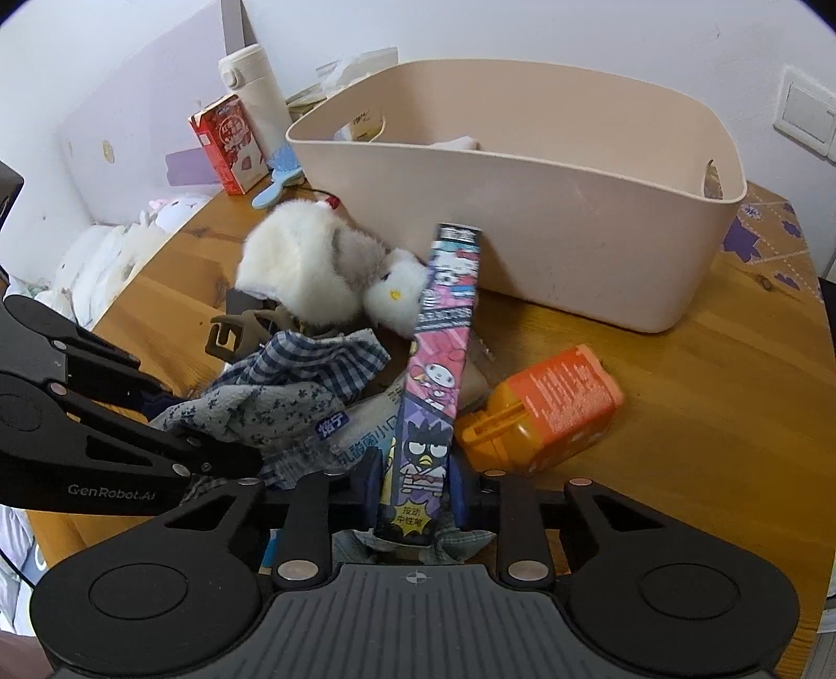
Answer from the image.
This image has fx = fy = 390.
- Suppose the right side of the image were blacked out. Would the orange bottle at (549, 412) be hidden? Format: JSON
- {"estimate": "yes"}
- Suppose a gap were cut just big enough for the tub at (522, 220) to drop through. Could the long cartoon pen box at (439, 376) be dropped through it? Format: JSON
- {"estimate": "yes"}
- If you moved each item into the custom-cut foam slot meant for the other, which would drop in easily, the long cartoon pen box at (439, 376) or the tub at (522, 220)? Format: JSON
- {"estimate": "the long cartoon pen box"}
